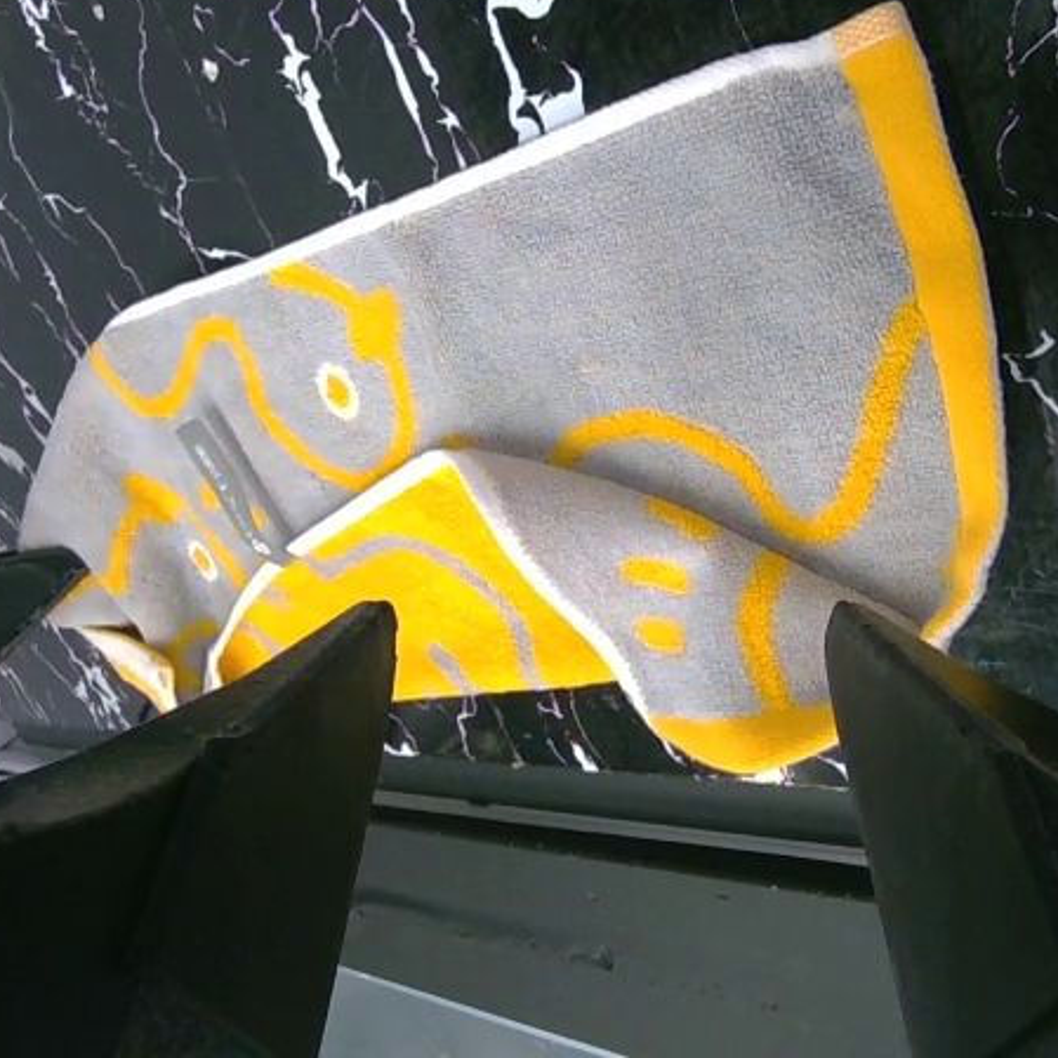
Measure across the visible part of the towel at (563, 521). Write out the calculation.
Physical size ≈ 15.4 cm
Opposite edges: (425, 189), (646, 719)
Apparent size = sqrt((646 - 425)^2 + (719 - 189)^2) = 574 px
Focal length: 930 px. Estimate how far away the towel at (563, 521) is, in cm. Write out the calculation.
Depth = focal length * physical size / apparent size = 930 * 15.4 / 574 = 25.0 cm
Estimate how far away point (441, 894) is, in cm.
43.4
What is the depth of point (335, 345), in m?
0.29
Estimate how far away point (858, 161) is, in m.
0.18
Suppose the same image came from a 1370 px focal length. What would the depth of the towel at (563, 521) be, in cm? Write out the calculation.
Depth = focal length * physical size / apparent size = 1370 * 15.4 / 574 = 36.8 cm
